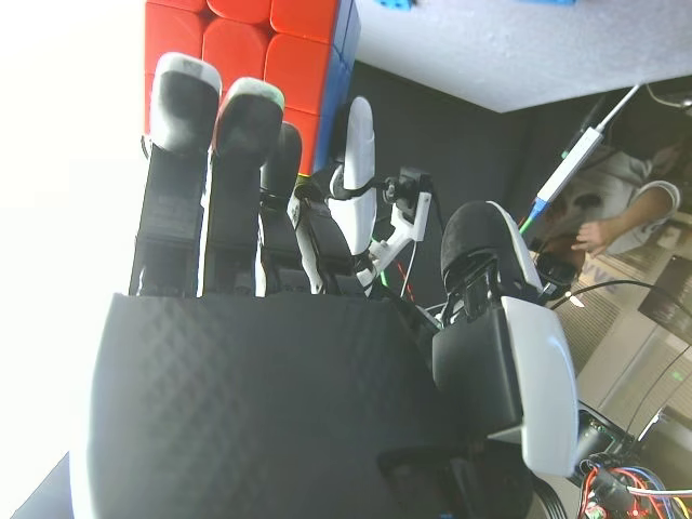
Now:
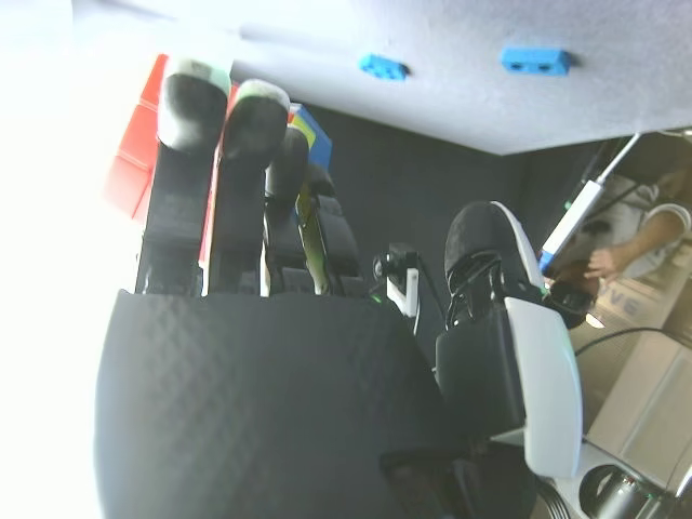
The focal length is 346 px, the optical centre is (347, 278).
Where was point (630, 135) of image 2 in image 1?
[631, 86]
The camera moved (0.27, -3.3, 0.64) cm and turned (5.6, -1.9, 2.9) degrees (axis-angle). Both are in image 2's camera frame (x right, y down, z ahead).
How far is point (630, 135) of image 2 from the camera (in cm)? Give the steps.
Match in image 1: (631, 86)
Lens distortion: too large to triangulate
Depth ~ 33.9 cm
